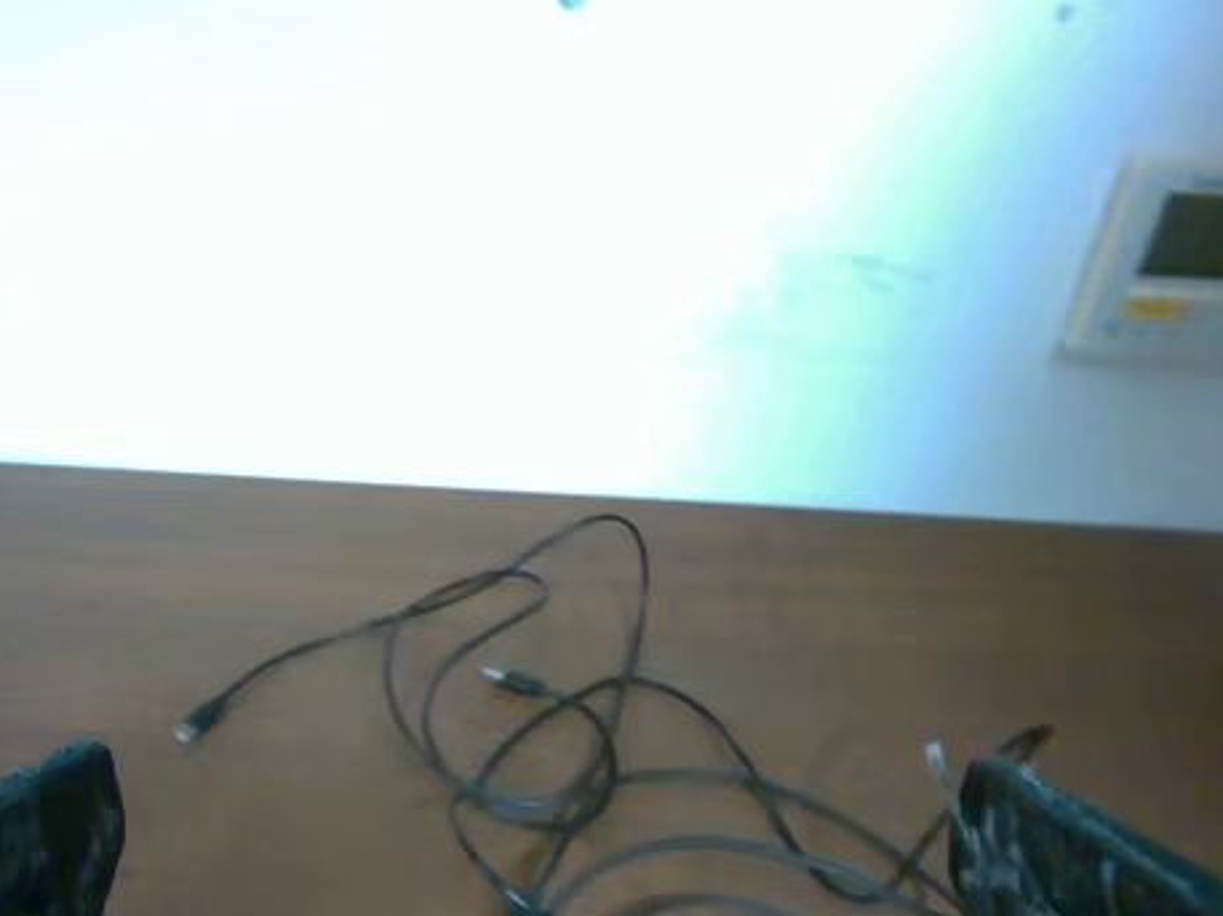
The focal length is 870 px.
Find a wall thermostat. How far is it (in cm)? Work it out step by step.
Position in the image: (1208, 236)
Endpoints: (1197, 356), (1208, 167)
Size in the image = sqrt((1208 - 1197)^2 + (356 - 167)^2) = 189 px
True size: about 12.7 cm
Distance = focal length * true size / size in the image = 870 * 12.7 / 189 = 58.5 cm
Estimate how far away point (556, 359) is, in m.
0.611
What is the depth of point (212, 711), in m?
0.452
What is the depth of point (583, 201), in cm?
55.6
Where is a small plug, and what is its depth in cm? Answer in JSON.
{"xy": [514, 682], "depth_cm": 47.9}
